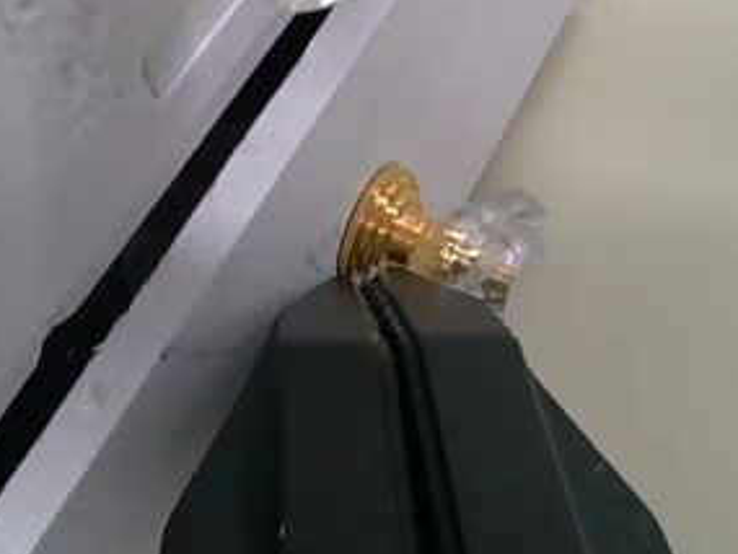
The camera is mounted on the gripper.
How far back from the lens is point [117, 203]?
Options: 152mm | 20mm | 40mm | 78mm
78mm
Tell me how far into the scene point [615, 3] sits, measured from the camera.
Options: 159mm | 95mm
159mm
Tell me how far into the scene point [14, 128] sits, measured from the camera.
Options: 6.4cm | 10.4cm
6.4cm
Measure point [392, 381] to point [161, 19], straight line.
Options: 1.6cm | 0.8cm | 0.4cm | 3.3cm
3.3cm
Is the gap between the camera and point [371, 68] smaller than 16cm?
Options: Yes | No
Yes
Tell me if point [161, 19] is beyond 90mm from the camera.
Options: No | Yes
No
